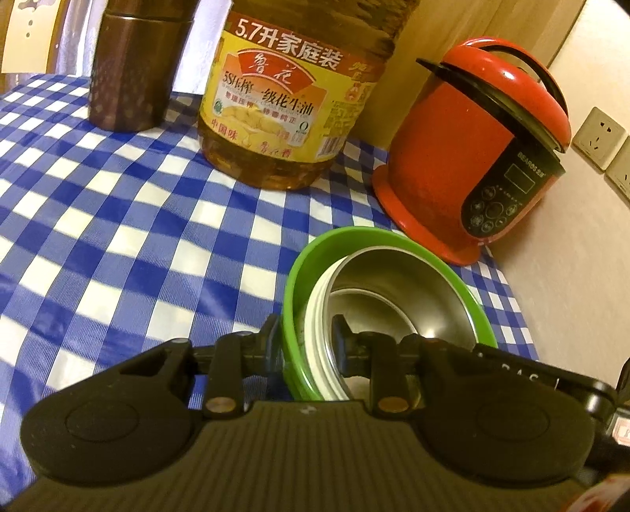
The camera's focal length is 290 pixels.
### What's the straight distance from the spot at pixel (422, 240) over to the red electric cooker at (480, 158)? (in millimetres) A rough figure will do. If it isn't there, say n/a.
They're about 128 mm apart.

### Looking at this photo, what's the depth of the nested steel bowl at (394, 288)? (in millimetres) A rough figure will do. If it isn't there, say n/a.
Maybe 191 mm.

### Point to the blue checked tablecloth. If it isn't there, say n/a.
(118, 236)

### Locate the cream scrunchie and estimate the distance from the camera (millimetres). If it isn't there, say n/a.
n/a

